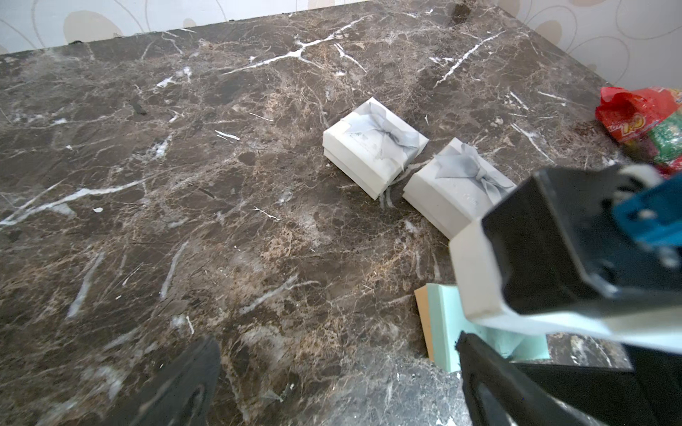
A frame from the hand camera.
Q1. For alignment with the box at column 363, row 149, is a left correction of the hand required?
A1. No.

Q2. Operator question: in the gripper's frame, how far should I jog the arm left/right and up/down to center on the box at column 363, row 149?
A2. Move the gripper 0.022 m to the right and 0.037 m up.

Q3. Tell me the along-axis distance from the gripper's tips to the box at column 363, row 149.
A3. Something like 0.151 m.

